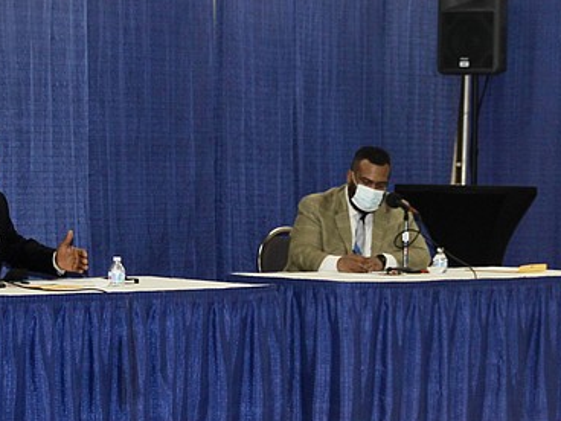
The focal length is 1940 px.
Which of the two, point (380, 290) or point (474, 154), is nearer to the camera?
point (380, 290)

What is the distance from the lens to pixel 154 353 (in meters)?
7.04

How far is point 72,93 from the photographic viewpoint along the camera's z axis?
9.42 meters

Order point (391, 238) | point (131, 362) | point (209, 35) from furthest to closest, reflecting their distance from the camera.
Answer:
point (209, 35), point (391, 238), point (131, 362)

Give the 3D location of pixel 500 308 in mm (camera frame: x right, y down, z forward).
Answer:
(931, 416, 8167)

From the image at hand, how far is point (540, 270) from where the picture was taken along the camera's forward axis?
857 cm

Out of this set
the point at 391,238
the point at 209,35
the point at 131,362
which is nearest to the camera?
the point at 131,362

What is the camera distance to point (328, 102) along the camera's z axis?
10.8 metres

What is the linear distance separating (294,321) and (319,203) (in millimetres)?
817

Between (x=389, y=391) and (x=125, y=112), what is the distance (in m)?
2.56

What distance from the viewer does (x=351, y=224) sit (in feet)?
27.8

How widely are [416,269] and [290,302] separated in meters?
0.78

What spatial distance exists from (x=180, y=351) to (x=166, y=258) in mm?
2919

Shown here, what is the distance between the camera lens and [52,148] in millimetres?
9337

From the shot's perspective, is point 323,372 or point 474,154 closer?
point 323,372

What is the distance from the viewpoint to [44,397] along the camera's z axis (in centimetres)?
669

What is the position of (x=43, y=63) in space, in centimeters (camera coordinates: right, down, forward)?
(-113, -70, 930)

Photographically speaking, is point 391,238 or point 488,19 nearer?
point 391,238

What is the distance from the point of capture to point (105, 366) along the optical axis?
688 cm

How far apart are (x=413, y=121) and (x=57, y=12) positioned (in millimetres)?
2817

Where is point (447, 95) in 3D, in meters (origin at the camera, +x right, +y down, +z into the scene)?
(1.01, -0.70, 11.75)

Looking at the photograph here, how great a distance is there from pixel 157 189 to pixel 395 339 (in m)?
2.44

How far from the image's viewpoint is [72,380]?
6.77 m
